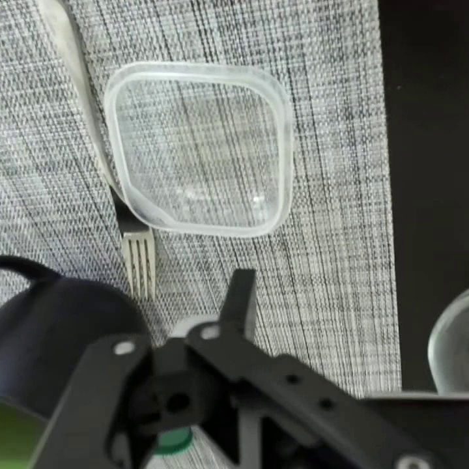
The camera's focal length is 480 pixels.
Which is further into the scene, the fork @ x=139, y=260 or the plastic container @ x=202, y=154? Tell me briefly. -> Of the two, the fork @ x=139, y=260 and the plastic container @ x=202, y=154, the farther is the fork.
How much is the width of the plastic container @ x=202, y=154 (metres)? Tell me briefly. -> The true width of the plastic container @ x=202, y=154 is 0.103 metres.
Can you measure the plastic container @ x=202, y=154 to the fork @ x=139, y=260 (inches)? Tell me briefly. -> From the plastic container @ x=202, y=154 to the fork @ x=139, y=260 it is 3.6 inches.
